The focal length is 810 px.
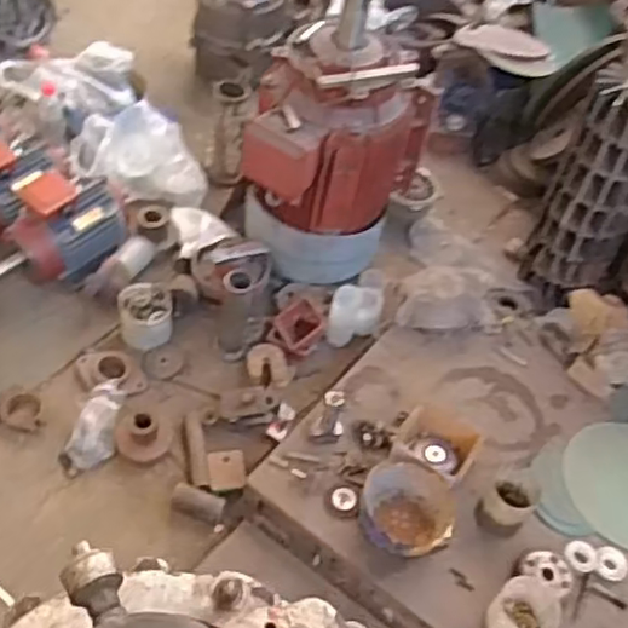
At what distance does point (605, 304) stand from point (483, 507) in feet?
2.437

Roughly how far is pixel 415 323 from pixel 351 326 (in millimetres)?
149

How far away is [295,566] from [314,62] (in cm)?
100.5

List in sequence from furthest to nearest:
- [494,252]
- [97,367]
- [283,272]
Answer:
1. [494,252]
2. [283,272]
3. [97,367]

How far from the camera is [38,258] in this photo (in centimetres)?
181.0

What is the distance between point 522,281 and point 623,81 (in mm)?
571

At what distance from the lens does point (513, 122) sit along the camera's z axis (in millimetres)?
2416

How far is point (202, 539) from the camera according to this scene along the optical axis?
157.5 centimetres

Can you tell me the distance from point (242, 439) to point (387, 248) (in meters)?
0.649

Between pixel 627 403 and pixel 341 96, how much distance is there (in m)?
0.882

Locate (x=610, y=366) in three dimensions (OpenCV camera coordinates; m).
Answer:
(0.631, 0.110, 1.749)

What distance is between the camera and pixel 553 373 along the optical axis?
1.823 m

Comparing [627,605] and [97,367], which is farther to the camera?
[97,367]

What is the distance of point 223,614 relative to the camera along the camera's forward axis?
2.421 ft

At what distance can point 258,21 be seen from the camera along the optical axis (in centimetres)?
237.0

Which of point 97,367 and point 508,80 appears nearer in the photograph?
point 97,367

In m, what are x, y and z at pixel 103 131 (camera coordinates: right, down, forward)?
(-0.547, -0.475, 2.093)

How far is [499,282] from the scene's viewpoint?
2097mm

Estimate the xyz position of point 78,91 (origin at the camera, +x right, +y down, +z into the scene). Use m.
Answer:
(-0.646, -0.610, 2.200)

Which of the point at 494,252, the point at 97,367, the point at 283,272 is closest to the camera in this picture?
the point at 97,367

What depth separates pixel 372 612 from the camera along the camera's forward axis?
1556 millimetres

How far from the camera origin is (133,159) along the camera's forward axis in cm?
217.7

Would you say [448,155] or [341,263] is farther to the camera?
[448,155]
